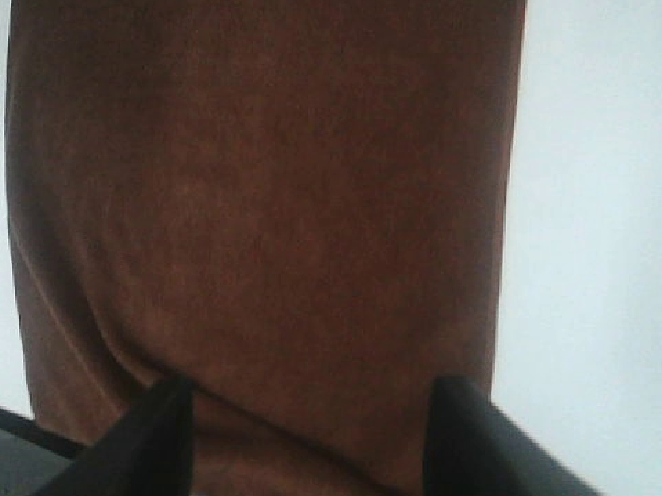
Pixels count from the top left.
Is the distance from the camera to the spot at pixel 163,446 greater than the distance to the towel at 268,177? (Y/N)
N
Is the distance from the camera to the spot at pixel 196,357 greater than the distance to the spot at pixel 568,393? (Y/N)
Y
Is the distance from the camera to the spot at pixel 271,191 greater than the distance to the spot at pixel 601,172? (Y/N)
Y
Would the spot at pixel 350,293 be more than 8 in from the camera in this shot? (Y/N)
Y
